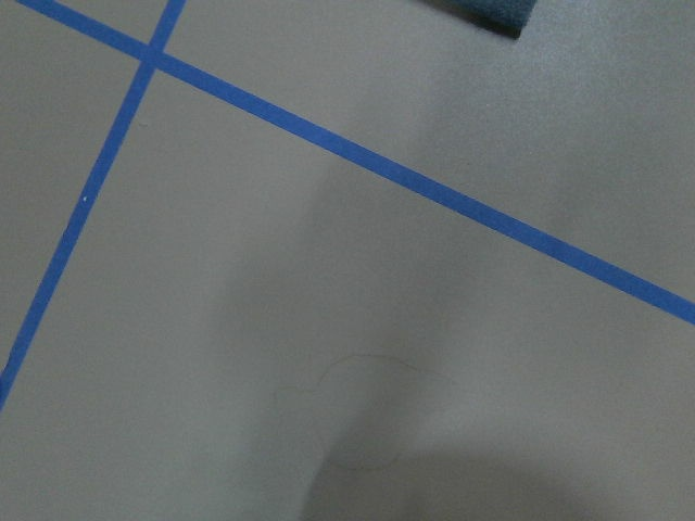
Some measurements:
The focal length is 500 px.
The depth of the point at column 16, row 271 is 12.1in.
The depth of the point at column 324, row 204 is 11.1in.
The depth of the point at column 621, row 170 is 10.2in.
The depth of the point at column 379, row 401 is 11.1in.
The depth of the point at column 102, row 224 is 11.8in.
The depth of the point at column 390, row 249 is 10.9in.
